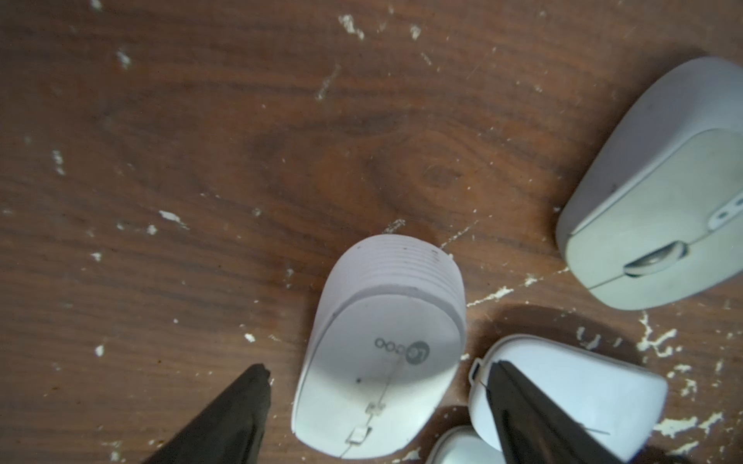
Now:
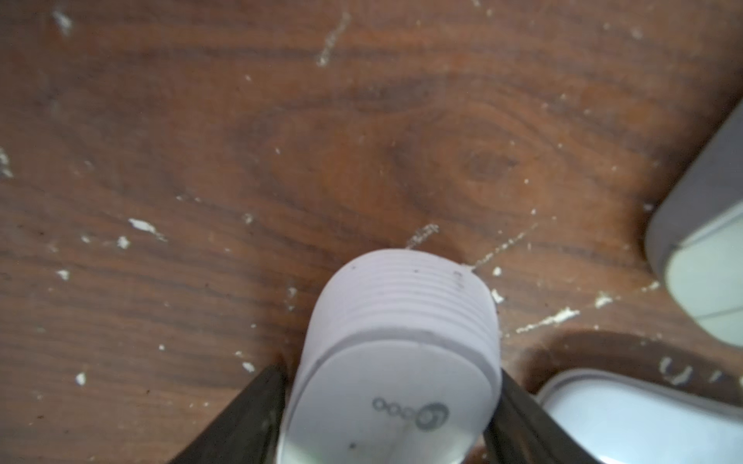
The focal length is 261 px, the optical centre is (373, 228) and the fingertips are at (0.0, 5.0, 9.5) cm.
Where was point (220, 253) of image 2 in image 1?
[232, 240]
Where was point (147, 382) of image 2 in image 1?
[159, 352]
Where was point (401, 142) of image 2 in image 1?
[377, 157]
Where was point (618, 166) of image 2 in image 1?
[533, 179]
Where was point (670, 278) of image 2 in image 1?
[568, 258]
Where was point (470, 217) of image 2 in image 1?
[428, 214]
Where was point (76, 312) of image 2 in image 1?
[103, 289]
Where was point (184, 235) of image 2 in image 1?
[204, 224]
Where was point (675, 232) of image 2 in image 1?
[570, 225]
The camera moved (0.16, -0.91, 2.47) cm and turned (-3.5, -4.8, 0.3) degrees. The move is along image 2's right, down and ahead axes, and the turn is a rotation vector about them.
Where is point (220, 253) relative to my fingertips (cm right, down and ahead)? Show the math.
Same point in image 1: (232, 240)
Lens distortion: small
Corrected for the turn = (232, 240) rotated by (3.5, 4.8, -0.3) degrees = (259, 225)
Parallax in x = 259 - 220 = 39 px
Pixels from centre = 259 - 373 = -114 px
Depth = (focal length · move right - pixels from centre · move ahead) / parallax = (261 · 0.16 - (-114) · 2.47) / 39 = (41.76 - (-281.58)) / 39 = 323.34 / 39 = 8.3 cm
Right of the camera = (x - centre x) · depth / focal length = (220 - 373) · 8.3 / 261 = -4.9 cm
Down from the camera = (y - centre y) · depth / focal length = (253 - 228) · 8.3 / 261 = 0.8 cm
From the fingertips = (right, down, depth) - fingertips = (-4.9, 0.8, 8.3) - (0.0, 5.0, 9.5) = (-4.9, -4.2, -1.2) cm
Between the fingers? no
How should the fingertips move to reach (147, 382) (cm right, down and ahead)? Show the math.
Same point in image 1: (159, 352)
Lens distortion: small
Corrected for the turn = (159, 352) rotated by (3.5, 4.8, -0.3) degrees = (199, 327)
Parallax in y = 327 - 382 = -55 px
Pixels from centre = 327 - 228 = 99 px
Depth = (focal length · move down - pixels from centre · move ahead) / parallax = (261 · (-0.91) - 99 · 2.47) / (-55) = (-237.51 - 244.53) / (-55) = -482.04 / (-55) = 8.8 cm
Right of the camera ≈ -7.6 cm
Down from the camera ≈ 4.9 cm
From the fingertips = (right, down, depth) - fingertips = (-7.6, 4.9, 8.8) - (0.0, 5.0, 9.5) = (-7.6, -0.1, -0.7) cm
Between the fingers? no
